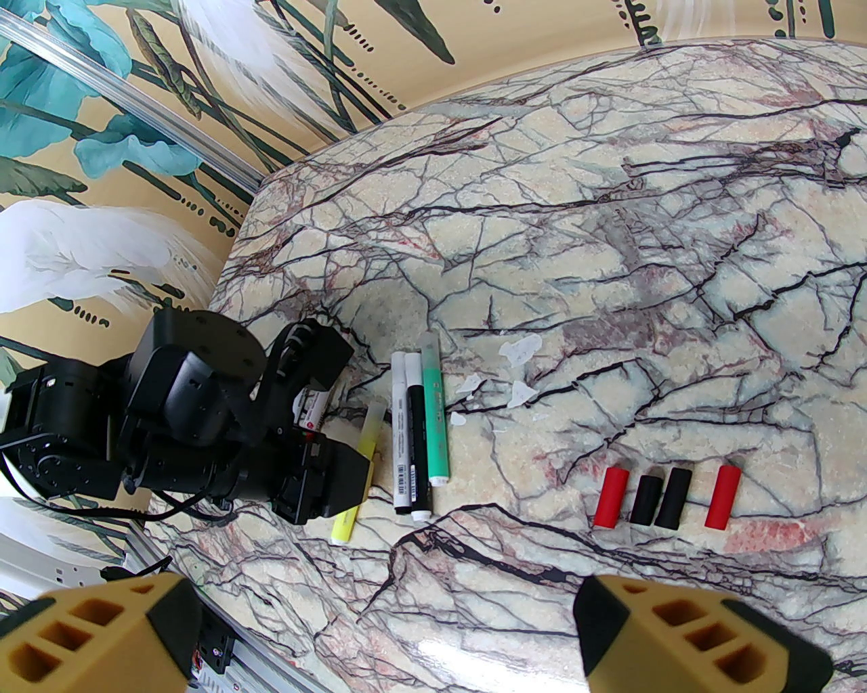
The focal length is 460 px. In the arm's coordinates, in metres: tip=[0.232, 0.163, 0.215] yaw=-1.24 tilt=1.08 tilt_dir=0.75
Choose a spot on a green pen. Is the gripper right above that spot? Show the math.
Green pen: at (431, 373)
Spot straight below the gripper: (604, 549)
Offset right in the image: about -0.123 m
Offset up in the image: about 0.156 m
Image right, in the arm's axes = (cos(yaw), sin(yaw)) = (cos(-1.24), sin(-1.24)) = (0.325, -0.946)
Image up, in the arm's axes = (-sin(yaw), cos(yaw)) = (0.946, 0.325)
Move = offset right * image right + offset up * image up = -0.123 * (0.325, -0.946) + 0.156 * (0.946, 0.325) = (0.108, 0.167) m
Target = tip + move = (0.232, 0.163) + (0.108, 0.167) = (0.340, 0.330) m
Length of the move = sqrt(0.108^2 + 0.167^2) = 0.199 m
Lined up (within 0.02 m)? 0.199 >= 0.02, so no
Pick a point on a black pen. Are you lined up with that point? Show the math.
Black pen: at (420, 487)
Spot straight below the gripper: (604, 549)
Offset right in the image: about -0.135 m
Offset up in the image: about 0.062 m
Image right, in the arm's axes = (cos(yaw), sin(yaw)) = (cos(-1.24), sin(-1.24)) = (0.325, -0.946)
Image up, in the arm's axes = (-sin(yaw), cos(yaw)) = (0.946, 0.325)
Move = offset right * image right + offset up * image up = -0.135 * (0.325, -0.946) + 0.062 * (0.946, 0.325) = (0.015, 0.148) m
Target = tip + move = (0.232, 0.163) + (0.015, 0.148) = (0.247, 0.311) m
Length of the move = sqrt(0.015^2 + 0.148^2) = 0.149 m
Lined up (within 0.02 m)? 0.149 >= 0.02, so no
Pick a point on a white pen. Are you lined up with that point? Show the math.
White pen: at (398, 359)
Spot straight below the gripper: (604, 549)
Offset right in the image: about -0.156 m
Offset up in the image: about 0.178 m
Image right, in the arm's axes = (cos(yaw), sin(yaw)) = (cos(-1.24), sin(-1.24)) = (0.325, -0.946)
Image up, in the arm's axes = (-sin(yaw), cos(yaw)) = (0.946, 0.325)
Move = offset right * image right + offset up * image up = -0.156 * (0.325, -0.946) + 0.178 * (0.946, 0.325) = (0.118, 0.205) m
Target = tip + move = (0.232, 0.163) + (0.118, 0.205) = (0.350, 0.368) m
Length of the move = sqrt(0.118^2 + 0.205^2) = 0.237 m
Lined up (within 0.02 m)? 0.237 >= 0.02, so no
